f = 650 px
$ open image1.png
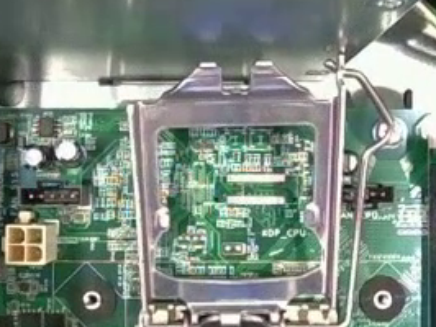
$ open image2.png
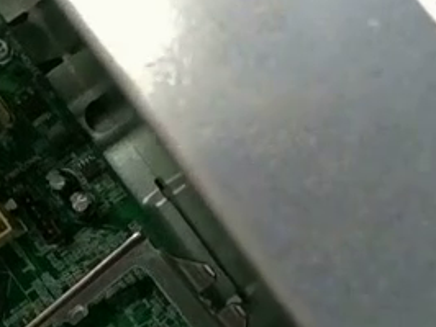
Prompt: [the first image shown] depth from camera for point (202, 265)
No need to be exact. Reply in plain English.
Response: Point (202, 265) appears at a camera distance of 167 mm.

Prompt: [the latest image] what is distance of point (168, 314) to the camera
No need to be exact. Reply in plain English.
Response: Along the camera's viewing axis, point (168, 314) is 178 mm out.

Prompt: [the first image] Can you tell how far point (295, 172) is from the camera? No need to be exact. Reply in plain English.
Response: Looking through the camera, point (295, 172) is about 169 mm away.

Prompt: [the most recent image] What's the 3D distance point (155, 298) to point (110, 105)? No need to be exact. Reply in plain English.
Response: The real-world distance between point (155, 298) and point (110, 105) is approximately 57 mm.

